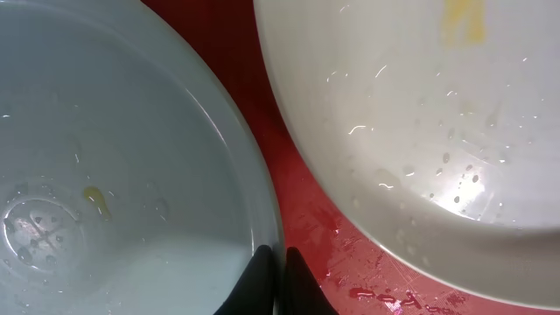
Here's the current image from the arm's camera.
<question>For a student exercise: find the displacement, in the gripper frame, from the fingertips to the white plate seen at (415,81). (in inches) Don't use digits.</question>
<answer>right: two inches / up: two inches / forward: one inch</answer>
